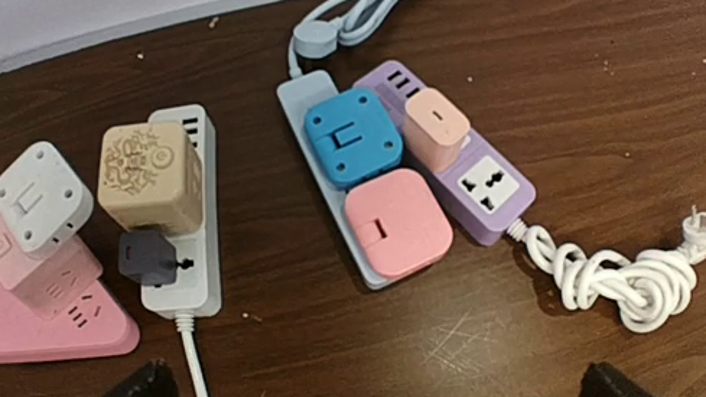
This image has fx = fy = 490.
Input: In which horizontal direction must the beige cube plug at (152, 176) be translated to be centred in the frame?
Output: right
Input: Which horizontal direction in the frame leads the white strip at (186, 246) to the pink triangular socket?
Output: left
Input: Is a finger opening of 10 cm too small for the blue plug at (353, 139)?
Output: no
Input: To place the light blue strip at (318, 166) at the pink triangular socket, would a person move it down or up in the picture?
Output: down
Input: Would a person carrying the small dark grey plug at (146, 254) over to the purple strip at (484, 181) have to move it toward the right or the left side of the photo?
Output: right
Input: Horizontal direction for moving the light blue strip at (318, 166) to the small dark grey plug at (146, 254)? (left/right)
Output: left
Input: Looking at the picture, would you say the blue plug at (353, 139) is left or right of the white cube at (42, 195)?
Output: right
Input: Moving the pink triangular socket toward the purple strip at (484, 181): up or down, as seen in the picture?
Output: up
